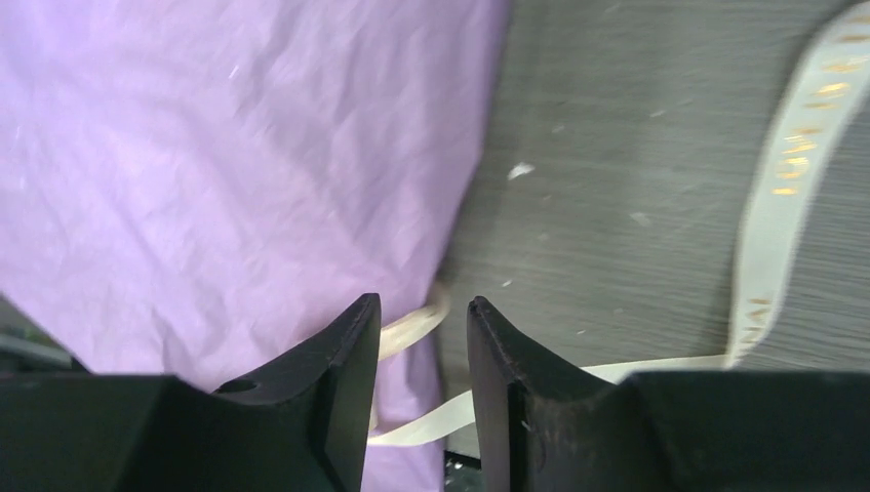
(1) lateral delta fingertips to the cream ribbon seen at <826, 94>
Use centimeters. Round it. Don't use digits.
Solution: Right: seventeen centimetres
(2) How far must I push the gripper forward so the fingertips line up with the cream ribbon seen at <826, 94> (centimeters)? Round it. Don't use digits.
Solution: Eight centimetres
